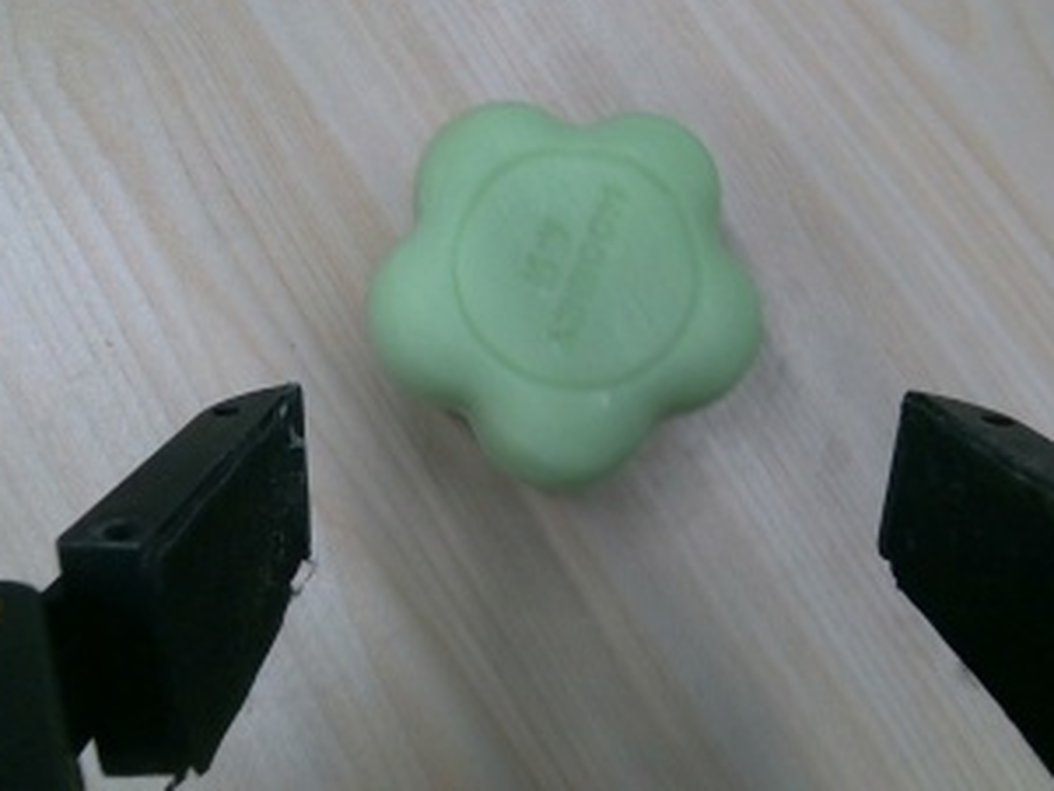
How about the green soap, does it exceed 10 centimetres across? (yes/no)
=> No
